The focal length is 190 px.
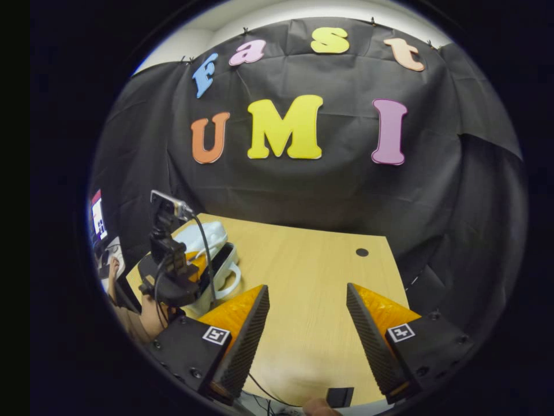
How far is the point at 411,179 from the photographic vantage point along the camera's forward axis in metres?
0.674

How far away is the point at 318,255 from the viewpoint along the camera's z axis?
0.707 metres

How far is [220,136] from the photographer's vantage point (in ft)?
2.989

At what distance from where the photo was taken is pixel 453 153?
56.4cm

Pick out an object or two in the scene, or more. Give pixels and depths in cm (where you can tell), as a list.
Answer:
- worktop (307,271): 62.2 cm
- suitcase (209,237)

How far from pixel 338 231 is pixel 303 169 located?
37.6cm

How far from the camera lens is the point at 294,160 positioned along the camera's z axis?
2.610ft

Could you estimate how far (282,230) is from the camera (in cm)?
91.7

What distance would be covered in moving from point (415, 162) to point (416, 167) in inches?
0.95

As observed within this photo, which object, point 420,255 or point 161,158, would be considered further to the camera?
point 161,158

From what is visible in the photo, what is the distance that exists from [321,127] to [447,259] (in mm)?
986

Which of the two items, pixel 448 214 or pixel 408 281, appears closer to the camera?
pixel 448 214

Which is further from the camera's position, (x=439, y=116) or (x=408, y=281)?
(x=408, y=281)

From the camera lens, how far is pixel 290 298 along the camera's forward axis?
509 millimetres

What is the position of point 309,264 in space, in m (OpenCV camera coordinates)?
(0.118, 0.233, 0.660)

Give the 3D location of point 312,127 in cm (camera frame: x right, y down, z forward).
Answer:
(13.4, -37.6, 70.7)

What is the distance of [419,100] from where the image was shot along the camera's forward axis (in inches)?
20.62

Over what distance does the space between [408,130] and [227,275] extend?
0.944 m
